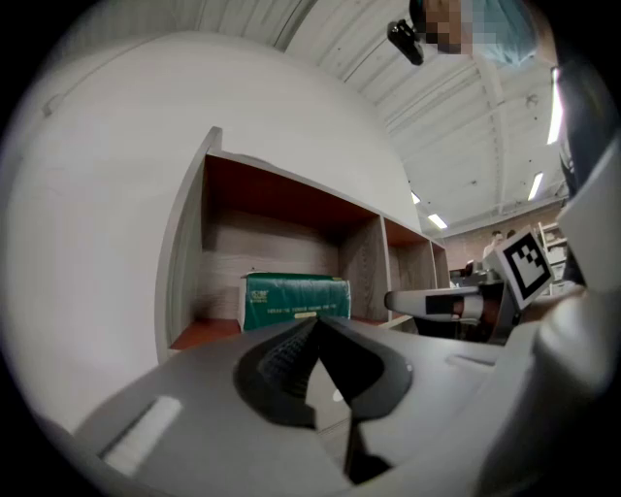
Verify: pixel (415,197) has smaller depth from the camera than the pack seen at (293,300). no
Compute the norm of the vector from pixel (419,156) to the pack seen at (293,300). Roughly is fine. 98 inches
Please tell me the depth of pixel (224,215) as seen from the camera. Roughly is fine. 10 inches
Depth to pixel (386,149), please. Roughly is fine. 32 inches
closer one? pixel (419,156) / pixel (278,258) pixel (278,258)
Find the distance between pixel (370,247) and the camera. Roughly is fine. 11 inches
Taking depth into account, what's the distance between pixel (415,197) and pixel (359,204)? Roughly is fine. 100 inches
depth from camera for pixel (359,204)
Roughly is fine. 10 inches
